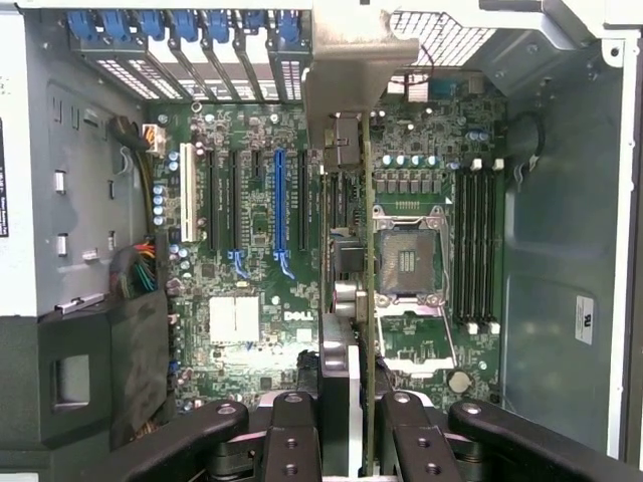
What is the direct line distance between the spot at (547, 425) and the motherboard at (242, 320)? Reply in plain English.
The distance separating the spot at (547, 425) and the motherboard at (242, 320) is roughly 258 mm.
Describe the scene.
A gripper is holding a thin board, seen edge-on, above the inside of a computer case. Below it is a green circuit board with a processor socket, black memory slots and several expansion slots, one of them blue. Bundled cables and a dark plastic housing are on the left.
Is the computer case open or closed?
The case is open, with its insides exposed.
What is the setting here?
This is the inside of a metal computer case.
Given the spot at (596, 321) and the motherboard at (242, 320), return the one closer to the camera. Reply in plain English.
Looking at the spot at (596, 321) and the motherboard at (242, 320), what sits nearer the lens is the spot at (596, 321).
